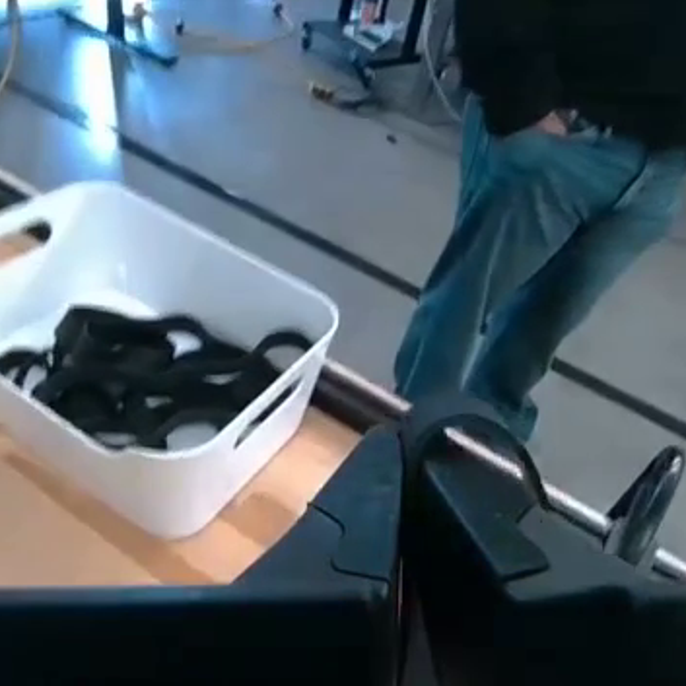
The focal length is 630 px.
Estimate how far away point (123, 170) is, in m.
2.281
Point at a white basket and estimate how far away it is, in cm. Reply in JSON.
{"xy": [129, 259], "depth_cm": 41.9}
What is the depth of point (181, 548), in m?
0.313
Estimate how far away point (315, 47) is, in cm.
359.7
